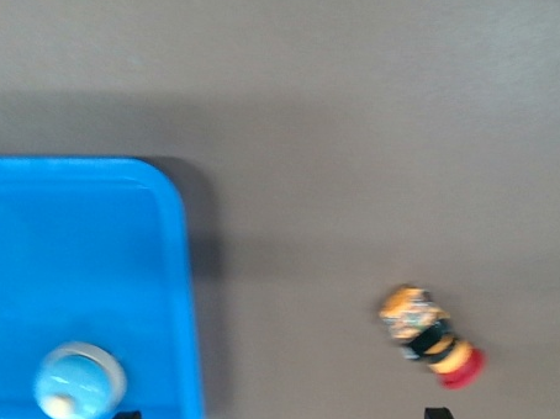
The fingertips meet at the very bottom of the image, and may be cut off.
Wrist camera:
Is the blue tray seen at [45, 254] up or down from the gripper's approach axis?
Up

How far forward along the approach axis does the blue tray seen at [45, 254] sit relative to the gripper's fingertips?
Around 20.9 cm

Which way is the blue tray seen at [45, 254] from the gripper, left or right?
Left

